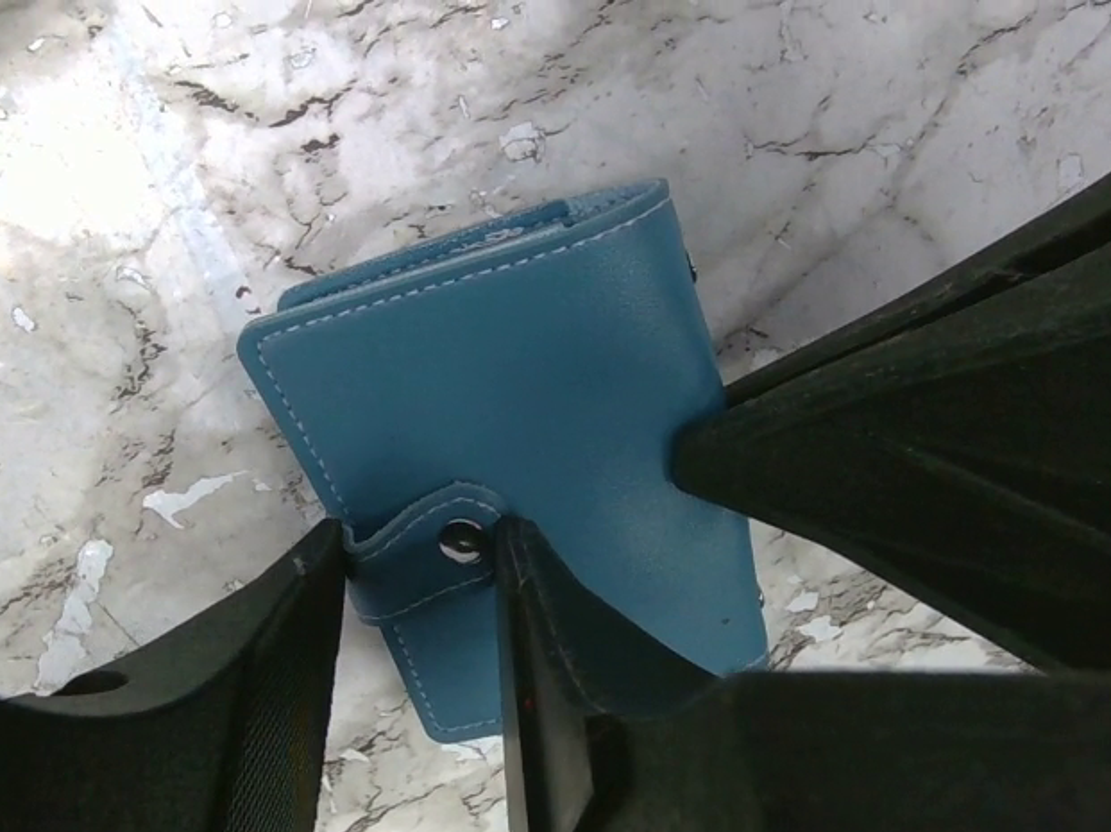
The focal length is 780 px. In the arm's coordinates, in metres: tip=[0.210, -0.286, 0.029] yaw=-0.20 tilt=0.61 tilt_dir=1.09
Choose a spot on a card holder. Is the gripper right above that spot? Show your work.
Card holder: at (534, 396)
Where the gripper would land: (420, 535)
Gap right in the picture ≈ 0.018 m
Gap up in the picture ≈ 0.029 m
Picture right, in the arm's axes = (cos(yaw), sin(yaw)) = (cos(-0.20), sin(-0.20)) = (0.980, -0.199)
Picture up, in the arm's axes = (-sin(yaw), cos(yaw)) = (0.199, 0.980)
Move = gap right × picture right + gap up × picture up = 0.018 × (0.980, -0.199) + 0.029 × (0.199, 0.980) = (0.023, 0.025) m
Target = tip + move = (0.210, -0.286) + (0.023, 0.025) = (0.233, -0.261) m
Length of the move = √(0.023² + 0.025²) = 0.034 m
Lined up (within 0.02 m)? 0.034 ≥ 0.02, so no
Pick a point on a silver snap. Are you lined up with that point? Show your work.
Silver snap: at (462, 534)
Where the gripper would land: (420, 535)
Gap right in the picture ≈ 0.005 m
Gap up in the picture ≈ 0.003 m
Picture right, in the arm's axes = (cos(yaw), sin(yaw)) = (cos(-0.20), sin(-0.20)) = (0.980, -0.199)
Picture up, in the arm's axes = (-sin(yaw), cos(yaw)) = (0.199, 0.980)
Move = gap right × picture right + gap up × picture up = 0.005 × (0.980, -0.199) + 0.003 × (0.199, 0.980) = (0.005, 0.002) m
Target = tip + move = (0.210, -0.286) + (0.005, 0.002) = (0.215, -0.284) m
Length of the move = √(0.005² + 0.002²) = 0.005 m
Lined up (within 0.02 m)? 0.005 < 0.02, so yes
